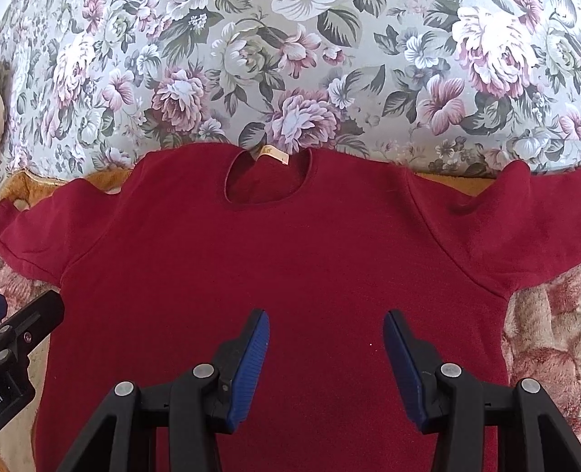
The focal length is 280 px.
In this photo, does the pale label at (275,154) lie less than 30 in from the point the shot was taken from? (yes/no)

yes

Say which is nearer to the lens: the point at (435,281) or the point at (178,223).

Between the point at (435,281) and the point at (178,223), the one that comes first in depth is the point at (435,281).

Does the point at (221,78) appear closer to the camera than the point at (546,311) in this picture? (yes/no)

no

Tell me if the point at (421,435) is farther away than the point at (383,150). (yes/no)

no

